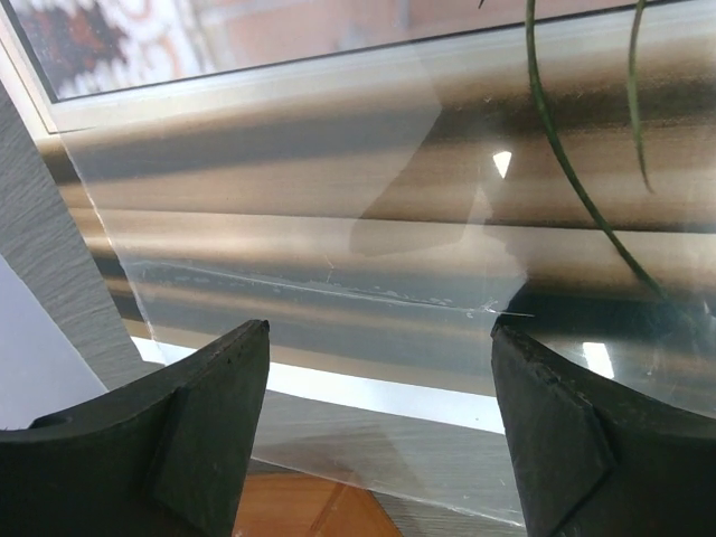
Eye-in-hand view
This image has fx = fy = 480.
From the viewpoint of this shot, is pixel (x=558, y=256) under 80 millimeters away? no
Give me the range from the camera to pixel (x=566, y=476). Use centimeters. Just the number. 8.7
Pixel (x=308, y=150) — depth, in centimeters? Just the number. 14.9
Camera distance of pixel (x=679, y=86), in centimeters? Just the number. 9.8
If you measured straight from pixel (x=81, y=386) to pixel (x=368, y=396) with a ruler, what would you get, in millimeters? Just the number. 278
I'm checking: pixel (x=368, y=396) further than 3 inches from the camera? yes
